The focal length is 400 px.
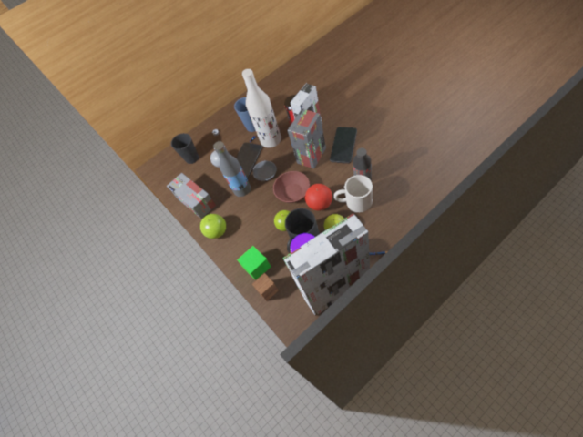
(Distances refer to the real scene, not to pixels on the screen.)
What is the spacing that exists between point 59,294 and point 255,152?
1.554 metres

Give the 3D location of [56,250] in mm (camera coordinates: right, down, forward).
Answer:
(-1344, 185, 2440)

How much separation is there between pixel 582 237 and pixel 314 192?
1.531 meters

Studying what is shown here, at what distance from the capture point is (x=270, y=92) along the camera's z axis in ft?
5.177

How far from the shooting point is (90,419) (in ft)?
6.350

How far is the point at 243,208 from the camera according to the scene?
133.7 cm

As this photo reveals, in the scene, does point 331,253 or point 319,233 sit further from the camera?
point 319,233

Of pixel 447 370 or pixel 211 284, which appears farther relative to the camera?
pixel 211 284

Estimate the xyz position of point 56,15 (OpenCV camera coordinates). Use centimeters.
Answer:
(-60.6, -52.4, 109.7)

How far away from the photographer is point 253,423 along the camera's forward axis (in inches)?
70.27

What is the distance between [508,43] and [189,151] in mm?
1259

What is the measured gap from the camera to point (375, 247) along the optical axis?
1.184m

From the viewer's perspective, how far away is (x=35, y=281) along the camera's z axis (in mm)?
2362

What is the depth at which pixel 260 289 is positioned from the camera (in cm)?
112.0

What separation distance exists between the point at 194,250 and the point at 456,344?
4.680 ft

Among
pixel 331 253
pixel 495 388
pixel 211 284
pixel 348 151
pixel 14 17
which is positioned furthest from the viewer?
pixel 211 284

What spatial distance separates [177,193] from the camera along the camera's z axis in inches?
52.24
